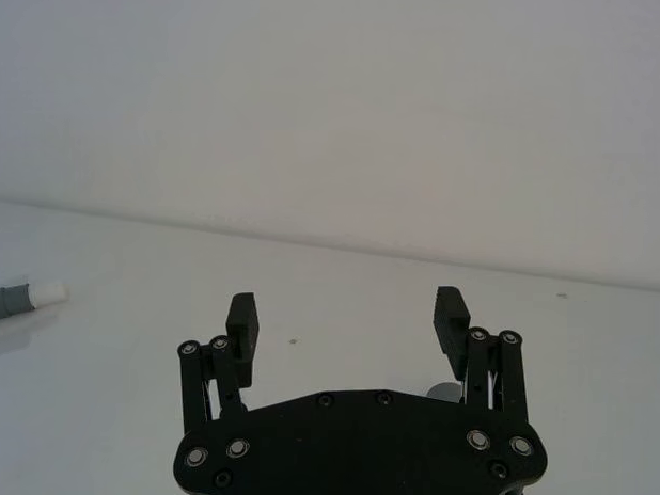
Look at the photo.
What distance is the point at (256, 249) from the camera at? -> That's 47.1 centimetres.
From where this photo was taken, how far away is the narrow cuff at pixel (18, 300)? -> I'd estimate 36.9 centimetres.
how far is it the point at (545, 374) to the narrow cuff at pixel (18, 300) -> Around 44.3 centimetres, point to point.
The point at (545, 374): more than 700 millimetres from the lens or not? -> Nope
